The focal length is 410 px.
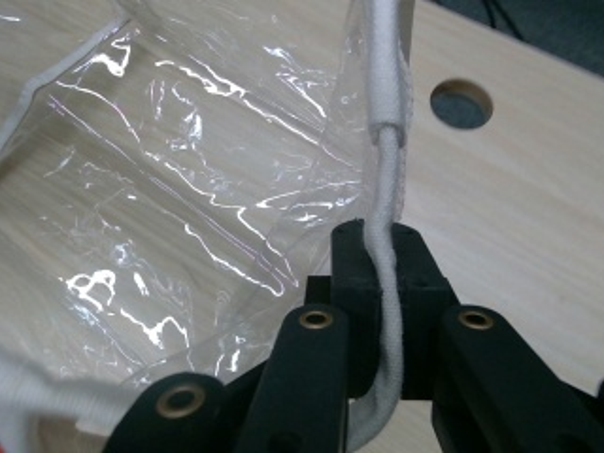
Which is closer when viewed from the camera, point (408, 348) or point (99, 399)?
point (408, 348)

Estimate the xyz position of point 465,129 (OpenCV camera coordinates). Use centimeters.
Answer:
(12.8, -7.6, 30.9)

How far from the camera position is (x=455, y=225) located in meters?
0.28

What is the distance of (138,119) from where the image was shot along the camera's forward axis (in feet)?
1.07

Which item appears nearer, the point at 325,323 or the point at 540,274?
the point at 325,323

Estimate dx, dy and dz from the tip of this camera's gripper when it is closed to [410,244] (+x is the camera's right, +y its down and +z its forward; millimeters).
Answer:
(8, -2, -14)

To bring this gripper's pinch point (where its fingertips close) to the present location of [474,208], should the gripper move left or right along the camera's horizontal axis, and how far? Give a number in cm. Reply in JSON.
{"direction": "right", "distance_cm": 10.4}

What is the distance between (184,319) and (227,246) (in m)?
0.05

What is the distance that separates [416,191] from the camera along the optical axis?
0.949 feet

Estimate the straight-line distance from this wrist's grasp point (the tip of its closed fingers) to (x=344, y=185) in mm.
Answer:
185

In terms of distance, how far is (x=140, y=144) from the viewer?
318 mm

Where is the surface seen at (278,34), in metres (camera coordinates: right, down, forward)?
(-0.019, -0.163, 0.350)

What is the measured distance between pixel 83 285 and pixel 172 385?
251mm

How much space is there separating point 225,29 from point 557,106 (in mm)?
281

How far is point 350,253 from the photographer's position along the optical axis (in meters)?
0.09

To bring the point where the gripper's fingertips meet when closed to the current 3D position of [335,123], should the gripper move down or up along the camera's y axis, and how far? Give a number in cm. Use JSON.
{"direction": "up", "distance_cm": 8.5}

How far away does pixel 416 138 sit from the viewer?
0.30m

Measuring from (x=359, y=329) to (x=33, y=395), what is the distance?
10.18 inches

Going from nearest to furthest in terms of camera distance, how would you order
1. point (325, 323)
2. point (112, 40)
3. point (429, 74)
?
point (325, 323) < point (429, 74) < point (112, 40)

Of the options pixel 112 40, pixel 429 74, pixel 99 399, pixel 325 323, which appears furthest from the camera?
pixel 112 40

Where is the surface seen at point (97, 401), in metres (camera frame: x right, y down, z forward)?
(-0.121, 0.104, 0.254)

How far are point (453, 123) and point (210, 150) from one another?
0.619ft

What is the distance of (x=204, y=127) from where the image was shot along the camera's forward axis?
0.32 metres

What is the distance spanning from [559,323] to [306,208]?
183 millimetres

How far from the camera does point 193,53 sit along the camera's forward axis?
0.35 m

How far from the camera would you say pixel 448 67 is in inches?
12.95

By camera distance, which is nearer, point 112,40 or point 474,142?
point 474,142
